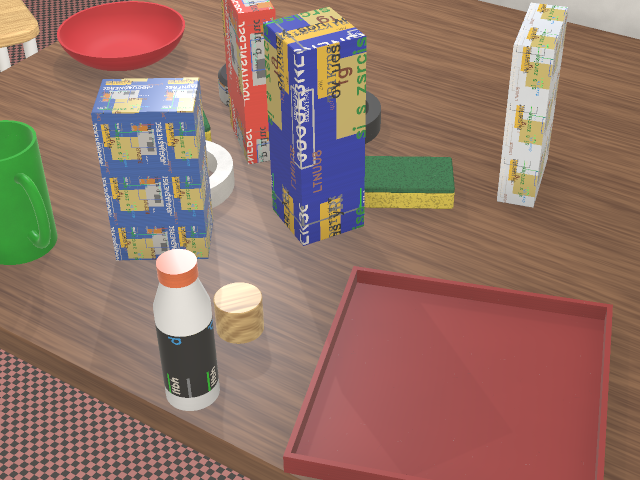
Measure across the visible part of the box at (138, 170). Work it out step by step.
Physical size ≈ 9.7 cm
Edge pixels: (101, 174), (207, 163)
Apparent size = √((207 - 101)² + (174 - 163)²) = 107 px
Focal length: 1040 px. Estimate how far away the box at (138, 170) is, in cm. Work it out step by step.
Distance = focal length · physical size / apparent size = 1040 · 9.7 / 107 = 94.3 cm
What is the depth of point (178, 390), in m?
0.813
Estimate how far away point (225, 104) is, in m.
1.199
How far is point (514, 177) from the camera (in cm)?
102.3
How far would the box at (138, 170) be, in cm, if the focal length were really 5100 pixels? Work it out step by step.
Distance = focal length · physical size / apparent size = 5100 · 9.7 / 107 = 462.3 cm
